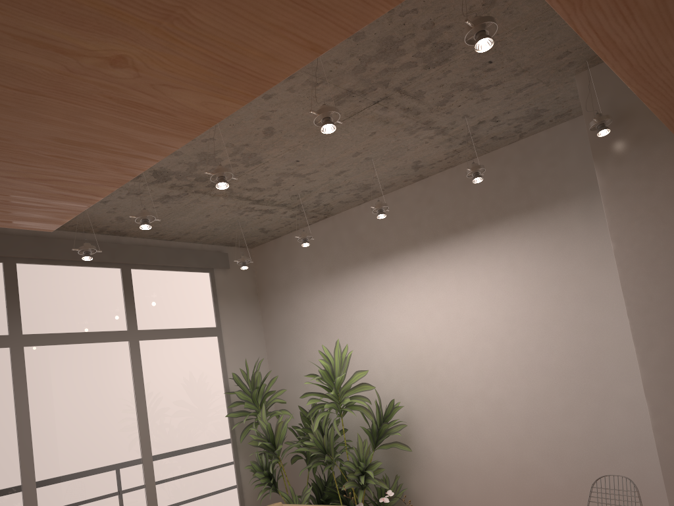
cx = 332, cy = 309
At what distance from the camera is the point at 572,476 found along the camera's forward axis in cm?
438

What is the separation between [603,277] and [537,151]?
111 centimetres

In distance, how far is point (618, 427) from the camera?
4.17 meters

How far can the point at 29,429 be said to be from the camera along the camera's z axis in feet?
15.0

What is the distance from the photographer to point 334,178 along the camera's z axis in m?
4.85

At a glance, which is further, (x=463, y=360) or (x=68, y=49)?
(x=463, y=360)

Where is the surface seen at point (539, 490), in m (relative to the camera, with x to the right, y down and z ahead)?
(1.62, 1.42, 4.55)

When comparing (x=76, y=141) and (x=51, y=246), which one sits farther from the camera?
(x=51, y=246)

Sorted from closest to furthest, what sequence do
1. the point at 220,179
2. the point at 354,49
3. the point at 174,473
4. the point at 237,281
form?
the point at 354,49, the point at 220,179, the point at 174,473, the point at 237,281

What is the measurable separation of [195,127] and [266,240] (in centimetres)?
462

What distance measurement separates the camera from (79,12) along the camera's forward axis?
128cm

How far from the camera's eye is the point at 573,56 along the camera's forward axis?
341 cm

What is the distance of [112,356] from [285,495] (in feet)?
6.62

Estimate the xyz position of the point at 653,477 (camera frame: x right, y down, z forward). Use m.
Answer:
(2.22, 1.17, 4.02)

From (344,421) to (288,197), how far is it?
7.49 ft

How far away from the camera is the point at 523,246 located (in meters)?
4.62

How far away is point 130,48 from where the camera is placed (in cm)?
143

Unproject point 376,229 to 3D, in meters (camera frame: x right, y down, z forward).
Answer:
(0.42, -0.76, 5.56)

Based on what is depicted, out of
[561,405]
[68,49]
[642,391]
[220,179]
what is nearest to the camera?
[68,49]

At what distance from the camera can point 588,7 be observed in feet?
6.14

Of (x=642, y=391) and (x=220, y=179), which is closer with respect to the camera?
(x=220, y=179)

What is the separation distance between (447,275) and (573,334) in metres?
1.18

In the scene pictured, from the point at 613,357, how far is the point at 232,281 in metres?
3.91
